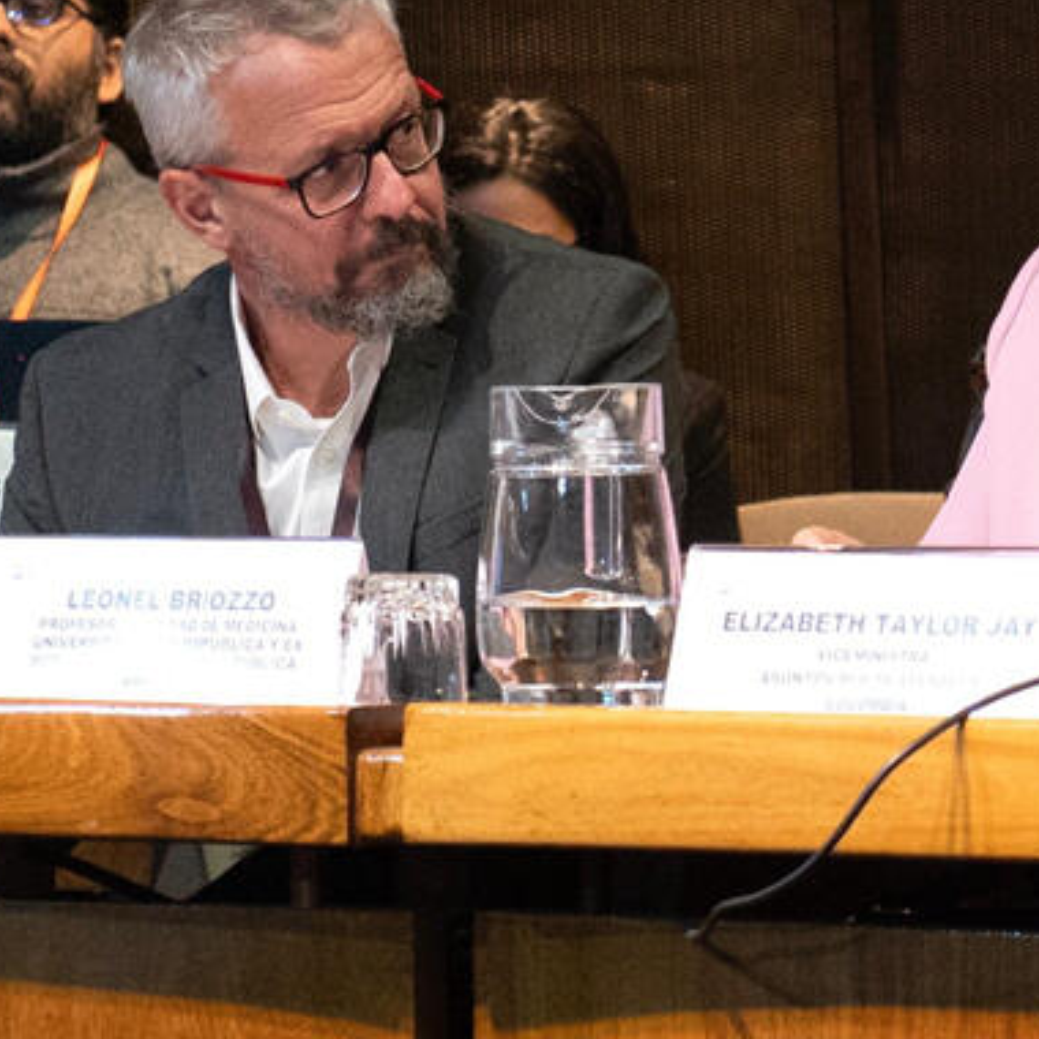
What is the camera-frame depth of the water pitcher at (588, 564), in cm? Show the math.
Edges: (583, 387), (573, 705)
Real size across the line of sight ≈ 21.9 cm
Size in pixels = sqrt((583 - 573)^2 + (705 - 387)^2) = 318 px
Focal length ≈ 10740 px
Distance = focal length * real size / size in pixels = 10740 * 21.9 / 318 = 739.6 cm
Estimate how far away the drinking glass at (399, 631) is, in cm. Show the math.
Edges: (406, 573), (406, 705)
Real size across the line of sight ≈ 9.0 cm
Size in pixels = 705 - 573 = 132 px
Distance = focal length * real size / size in pixels = 10740 * 9.0 / 132 = 732.3 cm
